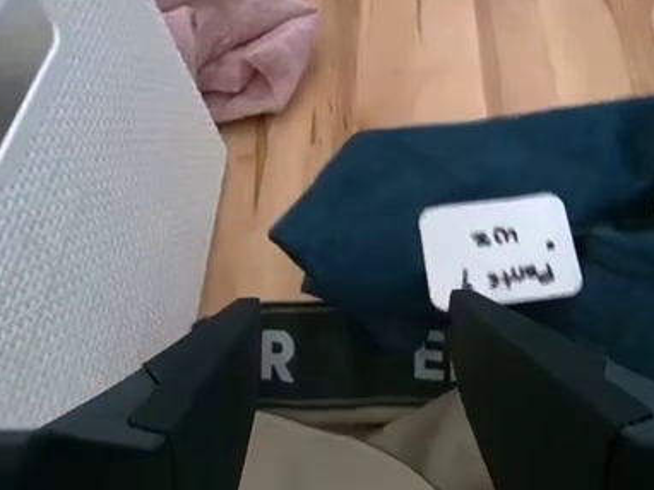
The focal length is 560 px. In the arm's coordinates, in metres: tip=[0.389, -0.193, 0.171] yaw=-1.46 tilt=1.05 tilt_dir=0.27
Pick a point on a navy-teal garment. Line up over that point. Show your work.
Navy-teal garment: at (644, 240)
Spot straight below the gripper: (427, 480)
Gap right in the picture ≈ 0.084 m
Gap up in the picture ≈ 0.055 m
Picture right, in the arm's axes = (cos(yaw), sin(yaw)) = (cos(-1.46), sin(-1.46)) = (0.111, -0.994)
Picture up, in the arm's axes = (-sin(yaw), cos(yaw)) = (0.994, 0.111)
Move = gap right × picture right + gap up × picture up = 0.084 × (0.111, -0.994) + 0.055 × (0.994, 0.111) = (0.064, -0.077) m
New position = tip + move = (0.389, -0.193) + (0.064, -0.077) = (0.453, -0.270) m
Length of the move = √(0.064² + (-0.077)²) = 0.100 m
Already lined up (within 0.02 m)? 0.100 ≥ 0.02, so no
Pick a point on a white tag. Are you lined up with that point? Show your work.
White tag: at (504, 250)
Spot straight below the gripper: (427, 480)
Gap right in the picture ≈ 0.040 m
Gap up in the picture ≈ 0.061 m
Picture right, in the arm's axes = (cos(yaw), sin(yaw)) = (cos(-1.46), sin(-1.46)) = (0.111, -0.994)
Picture up, in the arm's axes = (-sin(yaw), cos(yaw)) = (0.994, 0.111)
Move = gap right × picture right + gap up × picture up = 0.040 × (0.111, -0.994) + 0.061 × (0.994, 0.111) = (0.065, -0.033) m
New position = tip + move = (0.389, -0.193) + (0.065, -0.033) = (0.454, -0.226) m
Length of the move = √(0.065² + (-0.033)²) = 0.073 m
Lined up (within 0.02 m)? 0.073 ≥ 0.02, so no
